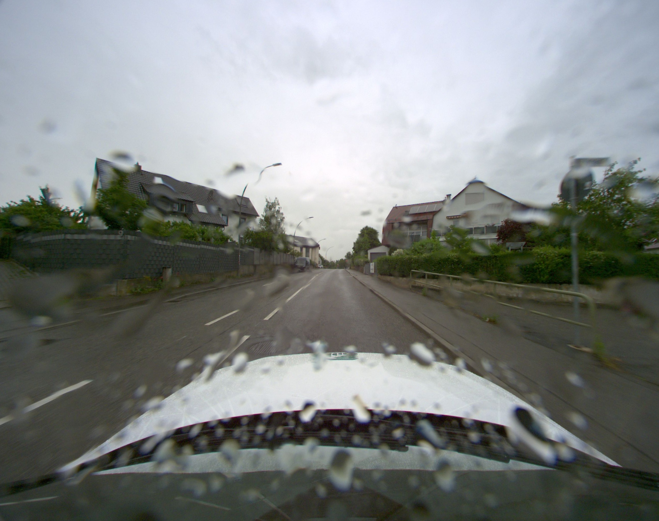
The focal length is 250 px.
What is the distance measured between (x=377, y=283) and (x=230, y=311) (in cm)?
1027

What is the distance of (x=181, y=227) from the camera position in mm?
22671

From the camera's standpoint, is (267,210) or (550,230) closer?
(550,230)

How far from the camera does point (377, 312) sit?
24.3 feet

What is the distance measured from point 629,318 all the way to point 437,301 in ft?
18.6

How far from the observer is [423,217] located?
34412mm

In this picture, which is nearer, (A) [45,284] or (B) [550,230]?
(A) [45,284]

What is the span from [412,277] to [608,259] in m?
8.25

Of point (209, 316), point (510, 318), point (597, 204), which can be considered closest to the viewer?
point (510, 318)

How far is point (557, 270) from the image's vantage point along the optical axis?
10.4m

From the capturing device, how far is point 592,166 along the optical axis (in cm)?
431

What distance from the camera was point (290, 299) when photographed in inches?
408

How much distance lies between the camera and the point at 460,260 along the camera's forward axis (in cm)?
1228

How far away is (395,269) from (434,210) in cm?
2220

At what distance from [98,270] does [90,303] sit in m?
2.33

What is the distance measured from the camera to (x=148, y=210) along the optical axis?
537 inches

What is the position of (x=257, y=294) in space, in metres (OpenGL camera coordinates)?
(-3.77, -1.72, -12.14)

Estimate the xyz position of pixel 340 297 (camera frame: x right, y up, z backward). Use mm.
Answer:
(295, -1636, -10790)

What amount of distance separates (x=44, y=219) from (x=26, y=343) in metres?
17.9

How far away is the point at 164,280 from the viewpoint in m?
12.1

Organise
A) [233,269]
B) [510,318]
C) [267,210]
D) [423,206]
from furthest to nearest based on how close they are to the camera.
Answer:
1. [267,210]
2. [423,206]
3. [233,269]
4. [510,318]

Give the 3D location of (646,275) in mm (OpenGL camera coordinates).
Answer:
(12957, -689, -10235)

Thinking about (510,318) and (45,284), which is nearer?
(510,318)
